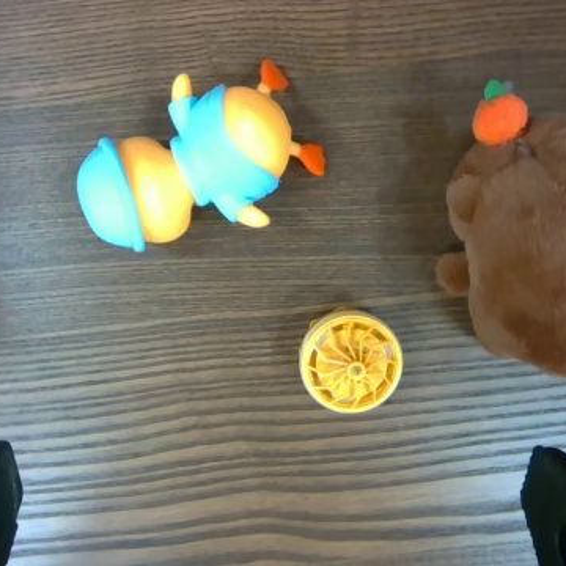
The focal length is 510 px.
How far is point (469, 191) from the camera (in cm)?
22.3
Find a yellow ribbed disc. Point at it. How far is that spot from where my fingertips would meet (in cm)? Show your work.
Where the fingertips would meet: pixel (274, 468), depth ~ 9.5 cm
Yellow ribbed disc: pixel (351, 362), depth ~ 25.0 cm
Forward = object depth - fingertip depth = 25.0 - 9.5 = 15.5 cm
Right of the fingertips ~ 3.7 cm
Down from the fingertips ~ 0.5 cm
Total distance = sqrt(forward**2 + right**2 + down**2) = sqrt(15.5**2 + 3.7**2 + 0.5**2) = 15.9 cm
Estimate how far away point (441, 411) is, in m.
0.28
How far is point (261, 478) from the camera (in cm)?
28.3
